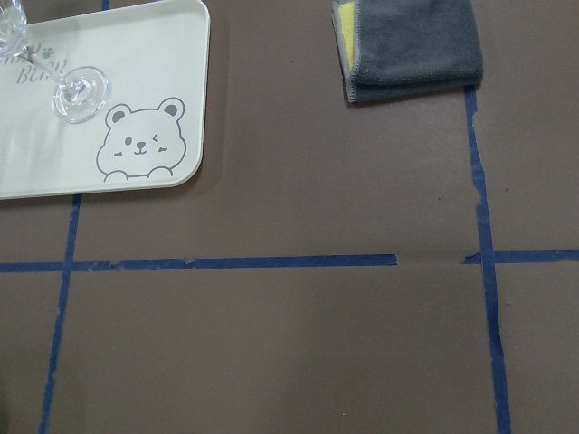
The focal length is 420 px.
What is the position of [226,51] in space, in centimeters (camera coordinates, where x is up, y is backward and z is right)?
(17.9, -45.3, -6.9)

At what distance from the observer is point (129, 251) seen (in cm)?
41.5

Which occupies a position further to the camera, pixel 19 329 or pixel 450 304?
pixel 19 329

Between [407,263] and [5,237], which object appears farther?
[5,237]

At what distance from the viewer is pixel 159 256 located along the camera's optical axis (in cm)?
40.7

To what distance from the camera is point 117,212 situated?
1.410 feet

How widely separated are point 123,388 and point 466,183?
1.173 ft

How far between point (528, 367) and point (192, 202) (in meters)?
0.323

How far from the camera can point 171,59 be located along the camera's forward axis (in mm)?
465

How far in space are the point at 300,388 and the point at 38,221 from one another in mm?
326

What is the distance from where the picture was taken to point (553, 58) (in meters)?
0.376

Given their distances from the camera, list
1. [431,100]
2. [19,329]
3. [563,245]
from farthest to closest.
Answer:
[19,329]
[431,100]
[563,245]

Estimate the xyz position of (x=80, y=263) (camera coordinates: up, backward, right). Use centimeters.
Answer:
(-4.9, -42.3, -21.3)

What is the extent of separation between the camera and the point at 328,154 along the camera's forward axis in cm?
39.8

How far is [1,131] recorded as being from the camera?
0.489m

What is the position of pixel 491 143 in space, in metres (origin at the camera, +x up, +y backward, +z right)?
(0.064, -0.368, 0.177)

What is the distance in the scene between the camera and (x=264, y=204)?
0.398 metres

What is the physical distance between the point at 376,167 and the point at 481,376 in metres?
0.192

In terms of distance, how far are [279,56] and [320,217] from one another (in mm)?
181

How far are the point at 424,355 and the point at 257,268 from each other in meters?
0.160

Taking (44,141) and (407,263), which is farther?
(44,141)

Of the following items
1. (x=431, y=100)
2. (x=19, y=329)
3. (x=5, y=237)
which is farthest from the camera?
(x=5, y=237)

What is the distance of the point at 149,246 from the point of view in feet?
1.352
